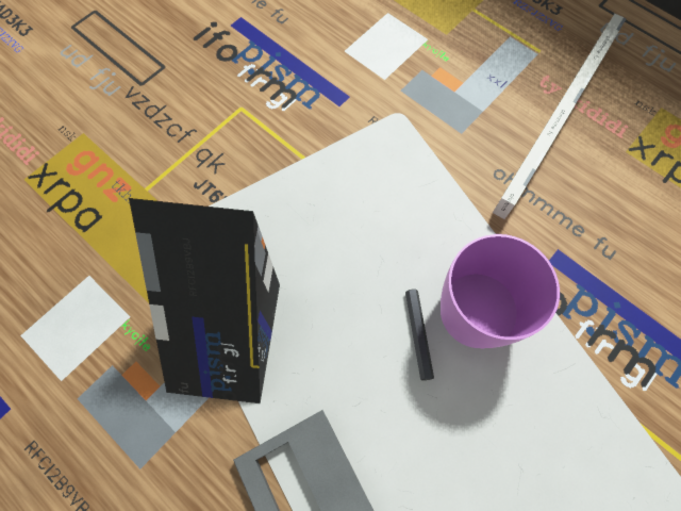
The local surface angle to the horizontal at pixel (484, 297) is 0 degrees.
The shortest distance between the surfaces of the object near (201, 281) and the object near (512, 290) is 0.102 m.
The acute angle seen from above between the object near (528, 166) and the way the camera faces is 33 degrees.
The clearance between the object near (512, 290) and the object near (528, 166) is 0.046 m.
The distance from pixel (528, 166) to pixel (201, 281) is 0.233 m.
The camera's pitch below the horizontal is 69 degrees.
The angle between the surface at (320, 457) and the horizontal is 0 degrees.
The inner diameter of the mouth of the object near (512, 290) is 0.058 m.
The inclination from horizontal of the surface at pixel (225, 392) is 55 degrees.
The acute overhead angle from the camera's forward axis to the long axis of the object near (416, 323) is 7 degrees.
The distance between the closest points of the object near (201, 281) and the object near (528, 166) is 0.160 m.
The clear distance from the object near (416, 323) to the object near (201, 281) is 0.084 m.
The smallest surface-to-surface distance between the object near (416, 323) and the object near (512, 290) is 0.012 m.
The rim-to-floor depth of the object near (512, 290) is 0.052 m.
